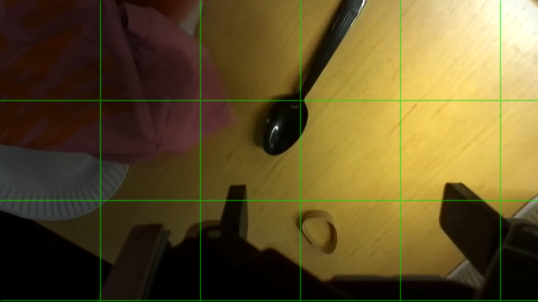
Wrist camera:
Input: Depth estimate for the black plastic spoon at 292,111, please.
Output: 32.0 cm.
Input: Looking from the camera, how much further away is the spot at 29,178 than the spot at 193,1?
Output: 11.9 cm.
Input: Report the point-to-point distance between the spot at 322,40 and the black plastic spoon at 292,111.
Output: 6.6 cm.
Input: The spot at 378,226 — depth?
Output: 36.8 cm.
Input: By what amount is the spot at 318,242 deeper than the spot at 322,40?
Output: 7.6 cm.
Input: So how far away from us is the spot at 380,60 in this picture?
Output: 30.7 cm.
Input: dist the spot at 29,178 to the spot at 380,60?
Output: 37.4 cm.
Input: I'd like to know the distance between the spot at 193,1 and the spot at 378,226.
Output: 27.2 cm.
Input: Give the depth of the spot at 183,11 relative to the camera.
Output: 26.7 cm.
